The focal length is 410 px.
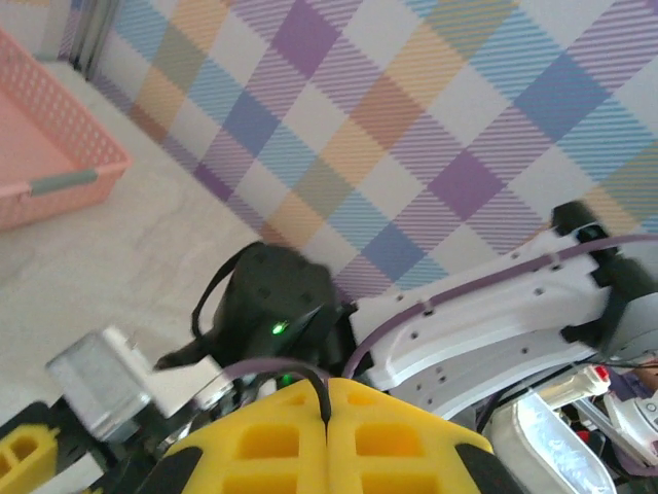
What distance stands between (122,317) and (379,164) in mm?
453

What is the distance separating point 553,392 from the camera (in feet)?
3.022

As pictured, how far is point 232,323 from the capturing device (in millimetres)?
241

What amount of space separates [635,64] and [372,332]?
523 mm

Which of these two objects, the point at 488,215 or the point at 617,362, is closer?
the point at 617,362

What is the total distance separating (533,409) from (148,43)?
98.3cm

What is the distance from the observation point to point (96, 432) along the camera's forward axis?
0.158 meters

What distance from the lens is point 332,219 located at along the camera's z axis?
2.477 feet

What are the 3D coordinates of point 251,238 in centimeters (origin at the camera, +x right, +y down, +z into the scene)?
(-12.7, -1.8, 71.6)

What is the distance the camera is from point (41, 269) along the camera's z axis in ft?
1.480

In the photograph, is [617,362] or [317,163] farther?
[317,163]

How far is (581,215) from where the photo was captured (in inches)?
11.96

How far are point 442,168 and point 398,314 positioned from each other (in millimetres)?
417

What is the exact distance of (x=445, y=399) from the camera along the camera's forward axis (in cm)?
39.4

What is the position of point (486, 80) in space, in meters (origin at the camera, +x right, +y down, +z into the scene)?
(0.238, -0.243, 0.583)

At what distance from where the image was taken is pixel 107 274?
1.634 ft

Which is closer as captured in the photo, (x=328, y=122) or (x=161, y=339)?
(x=161, y=339)
